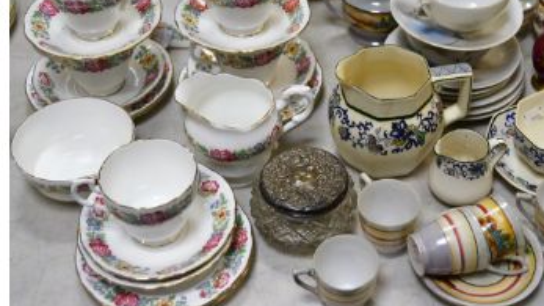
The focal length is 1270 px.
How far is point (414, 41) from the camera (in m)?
1.31
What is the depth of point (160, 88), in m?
1.31
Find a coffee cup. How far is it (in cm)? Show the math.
Position in the image: (146, 189)
Opposite edges: (72, 185), (195, 190)
Size in pixels = sqrt((195 - 72)^2 + (190 - 185)^2) = 123 px
Real size: about 11.0 cm
Depth = focal length * real size / size in pixels = 1270 * 11.0 / 123 = 113.6 cm
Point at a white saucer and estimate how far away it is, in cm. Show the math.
Position in the image: (170, 255)
Opposite edges: (85, 253), (234, 217)
Size in pixels = sqrt((234 - 85)^2 + (253 - 217)^2) = 153 px
Real size: about 13.5 cm
Depth = focal length * real size / size in pixels = 1270 * 13.5 / 153 = 112.1 cm
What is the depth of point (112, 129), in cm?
123.2
